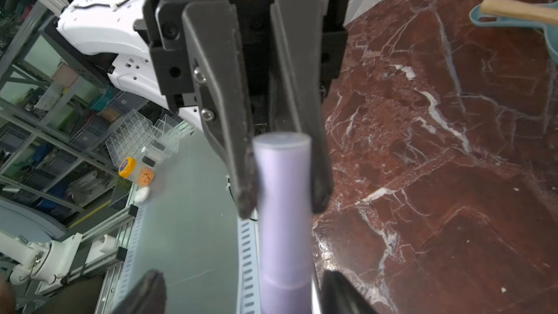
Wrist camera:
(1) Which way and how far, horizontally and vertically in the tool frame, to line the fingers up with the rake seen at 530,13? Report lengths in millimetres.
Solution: The gripper should go 342mm right and 75mm up.
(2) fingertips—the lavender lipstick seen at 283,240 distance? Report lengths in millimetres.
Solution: My estimate: 35mm.
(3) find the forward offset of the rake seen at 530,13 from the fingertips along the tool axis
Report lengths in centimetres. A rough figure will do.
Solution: Approximately 27cm.
